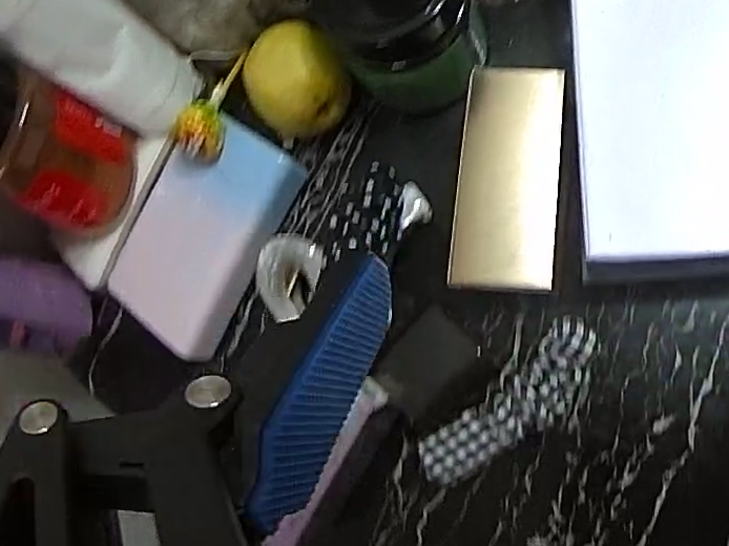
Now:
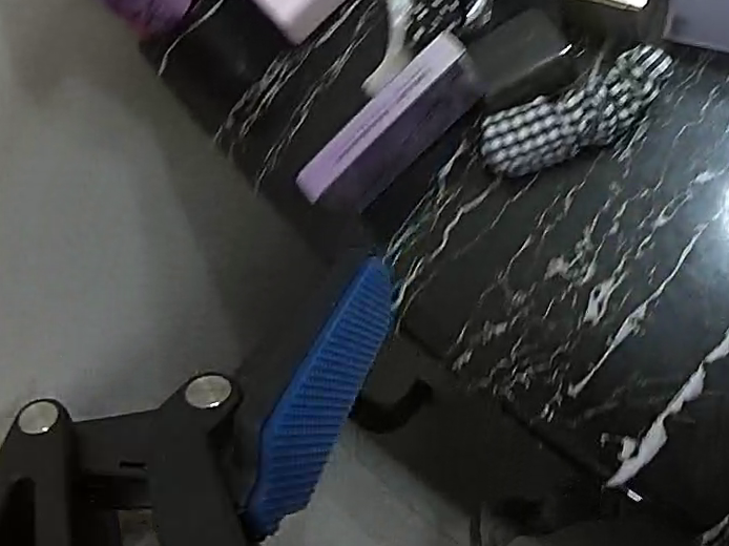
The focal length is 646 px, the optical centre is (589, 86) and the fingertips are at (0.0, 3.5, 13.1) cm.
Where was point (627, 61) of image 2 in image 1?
[549, 350]
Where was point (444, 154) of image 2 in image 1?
[390, 461]
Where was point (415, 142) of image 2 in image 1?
[357, 464]
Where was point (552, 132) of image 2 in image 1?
[490, 446]
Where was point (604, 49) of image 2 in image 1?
[521, 315]
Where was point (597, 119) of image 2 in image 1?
[532, 421]
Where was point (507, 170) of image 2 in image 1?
[457, 482]
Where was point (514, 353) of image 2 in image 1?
out of view
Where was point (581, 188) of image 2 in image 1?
[537, 466]
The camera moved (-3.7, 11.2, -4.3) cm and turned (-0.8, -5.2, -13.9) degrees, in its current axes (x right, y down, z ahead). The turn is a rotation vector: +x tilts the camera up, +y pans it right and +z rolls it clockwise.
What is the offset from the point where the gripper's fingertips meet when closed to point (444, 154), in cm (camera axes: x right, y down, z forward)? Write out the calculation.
In image 1: (390, 461)
Lens distortion: too large to triangulate
Depth by eye ≈ 31.0 cm
Right of the camera = (x - centre x) * depth / focal length = (444 - 589) * 31.0 / 646 = -7.0 cm
Down from the camera = (y - centre y) * depth / focal length = (154 - 86) * 31.0 / 646 = 3.3 cm
From the fingertips = (right, down, depth) - fingertips = (-7.0, 3.3, 31.0) - (0.0, 3.5, 13.1) = (-7.0, -0.2, 17.9) cm
Would closing now pinch that exact spot? no
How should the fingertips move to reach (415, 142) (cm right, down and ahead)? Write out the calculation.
In image 1: (357, 464)
Lens distortion: too large to triangulate
Depth by eye ≈ 28.8 cm
Right of the camera ≈ -8.0 cm
Down from the camera ≈ 2.5 cm
From the fingertips = (right, down, depth) - fingertips = (-8.0, 2.5, 28.8) - (0.0, 3.5, 13.1) = (-8.0, -1.0, 15.7) cm
Would closing now pinch that exact spot? no
